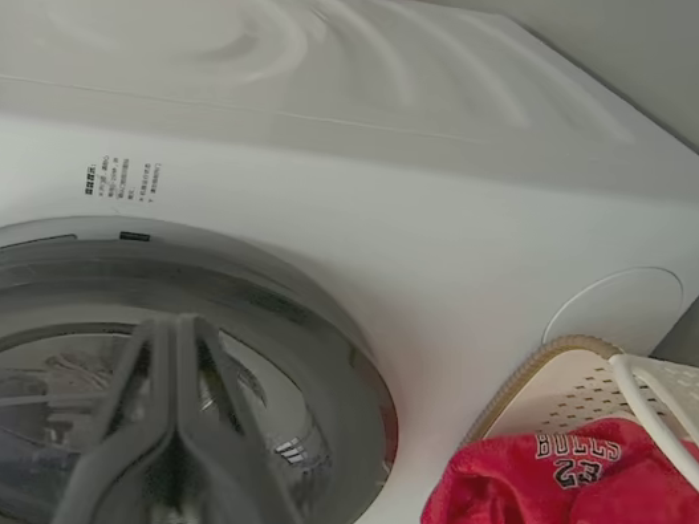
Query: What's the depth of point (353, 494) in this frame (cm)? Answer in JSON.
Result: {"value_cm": 59.8}
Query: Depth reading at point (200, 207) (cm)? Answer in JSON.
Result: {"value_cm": 43.7}
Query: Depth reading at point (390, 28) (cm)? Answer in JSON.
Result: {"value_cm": 73.8}
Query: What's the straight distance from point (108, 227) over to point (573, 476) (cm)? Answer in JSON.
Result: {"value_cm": 40.9}
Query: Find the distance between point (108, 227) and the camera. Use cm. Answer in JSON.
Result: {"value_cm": 42.6}
